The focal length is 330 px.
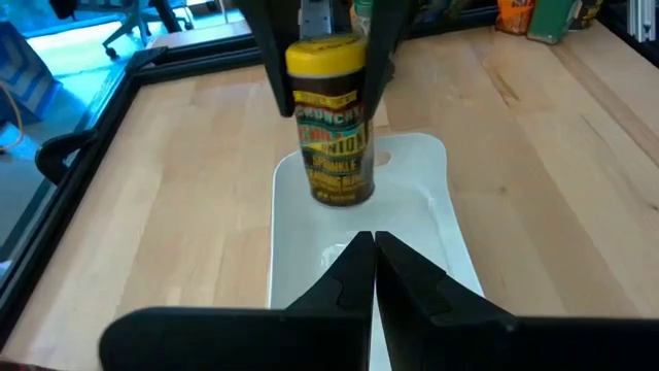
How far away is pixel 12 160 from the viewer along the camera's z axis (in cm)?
194.0

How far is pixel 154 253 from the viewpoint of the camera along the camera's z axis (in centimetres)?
33.7

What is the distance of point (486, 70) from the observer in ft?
1.447

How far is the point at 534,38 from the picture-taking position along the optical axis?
1.528ft

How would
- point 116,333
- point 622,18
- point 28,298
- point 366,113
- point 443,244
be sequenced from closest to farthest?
1. point 116,333
2. point 366,113
3. point 443,244
4. point 28,298
5. point 622,18

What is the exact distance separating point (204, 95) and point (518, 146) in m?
0.431

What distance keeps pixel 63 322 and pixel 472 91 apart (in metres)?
0.502

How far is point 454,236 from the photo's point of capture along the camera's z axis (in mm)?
253

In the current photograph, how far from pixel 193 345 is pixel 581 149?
1.343 feet

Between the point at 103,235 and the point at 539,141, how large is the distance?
48.1cm

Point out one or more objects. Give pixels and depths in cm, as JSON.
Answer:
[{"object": "tray floor", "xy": [413, 232], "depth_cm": 30.5}, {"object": "jar", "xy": [332, 122], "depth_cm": 19.0}]

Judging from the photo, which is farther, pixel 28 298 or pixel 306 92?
pixel 28 298

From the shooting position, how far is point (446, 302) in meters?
0.061

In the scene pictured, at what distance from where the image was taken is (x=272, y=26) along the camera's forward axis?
0.595ft

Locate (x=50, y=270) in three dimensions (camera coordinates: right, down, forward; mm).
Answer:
(-292, 85, 342)

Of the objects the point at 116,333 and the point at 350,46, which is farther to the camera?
the point at 350,46

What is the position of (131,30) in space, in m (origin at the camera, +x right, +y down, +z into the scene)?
(-1.617, -1.271, 2.650)

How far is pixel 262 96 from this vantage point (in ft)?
1.572
